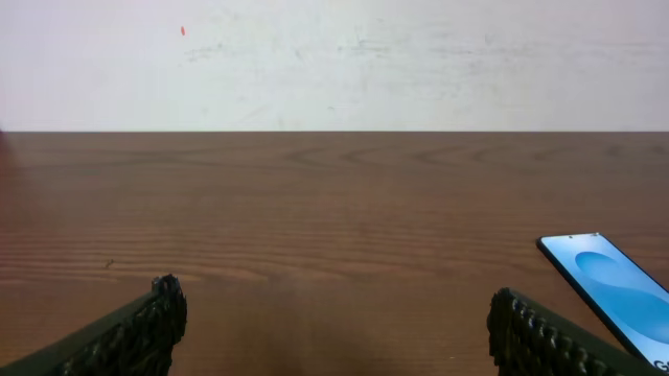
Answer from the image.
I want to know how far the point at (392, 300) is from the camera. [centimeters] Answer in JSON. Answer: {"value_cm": 30.1}
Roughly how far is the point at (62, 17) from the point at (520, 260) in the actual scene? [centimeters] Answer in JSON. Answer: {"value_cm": 70.3}
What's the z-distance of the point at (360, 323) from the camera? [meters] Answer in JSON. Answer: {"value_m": 0.281}
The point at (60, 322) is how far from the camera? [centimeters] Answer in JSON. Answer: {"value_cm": 27.7}
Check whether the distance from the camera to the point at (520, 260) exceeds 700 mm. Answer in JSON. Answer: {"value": false}
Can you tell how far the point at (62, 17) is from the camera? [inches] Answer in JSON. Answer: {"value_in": 19.9}
